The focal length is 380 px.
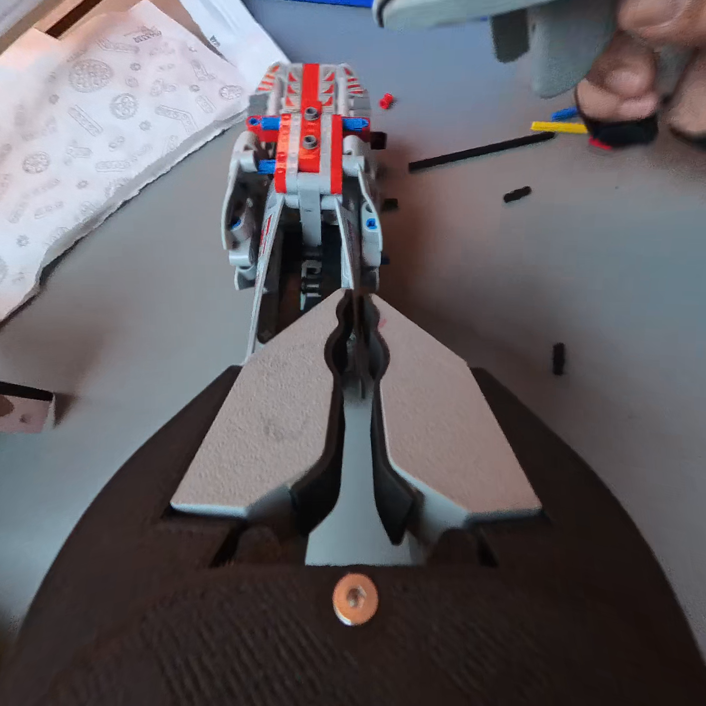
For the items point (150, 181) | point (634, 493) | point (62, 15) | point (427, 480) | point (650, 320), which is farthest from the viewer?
point (62, 15)

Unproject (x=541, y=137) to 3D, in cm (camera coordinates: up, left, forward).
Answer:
(13.9, -12.2, 23.6)

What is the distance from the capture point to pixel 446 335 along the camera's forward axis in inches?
8.15

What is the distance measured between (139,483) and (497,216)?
8.92 inches

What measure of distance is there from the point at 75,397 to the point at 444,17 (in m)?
0.247

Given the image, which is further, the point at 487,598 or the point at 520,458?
the point at 520,458

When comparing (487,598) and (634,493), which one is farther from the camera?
(634,493)

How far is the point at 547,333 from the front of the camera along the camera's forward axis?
0.200m

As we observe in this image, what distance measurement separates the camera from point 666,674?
0.157 ft

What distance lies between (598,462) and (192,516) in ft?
0.599

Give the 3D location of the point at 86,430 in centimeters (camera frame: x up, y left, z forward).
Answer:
(-4.1, 14.5, 21.4)

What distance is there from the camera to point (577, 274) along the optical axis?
20.9 centimetres

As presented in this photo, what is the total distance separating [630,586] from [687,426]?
0.558ft

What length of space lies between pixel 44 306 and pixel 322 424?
0.252 m

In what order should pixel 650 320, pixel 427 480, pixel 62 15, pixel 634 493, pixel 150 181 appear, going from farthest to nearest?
pixel 62 15 > pixel 150 181 > pixel 650 320 > pixel 634 493 > pixel 427 480

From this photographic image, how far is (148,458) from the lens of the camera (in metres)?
0.075

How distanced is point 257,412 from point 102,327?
20.1 centimetres

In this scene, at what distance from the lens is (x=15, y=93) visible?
27.2cm

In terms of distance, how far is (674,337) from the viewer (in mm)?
192

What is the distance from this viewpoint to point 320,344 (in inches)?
4.07

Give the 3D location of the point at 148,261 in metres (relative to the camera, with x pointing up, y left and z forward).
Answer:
(0.060, 0.130, 0.245)

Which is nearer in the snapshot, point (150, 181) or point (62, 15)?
point (150, 181)

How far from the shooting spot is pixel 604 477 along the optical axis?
0.581 ft
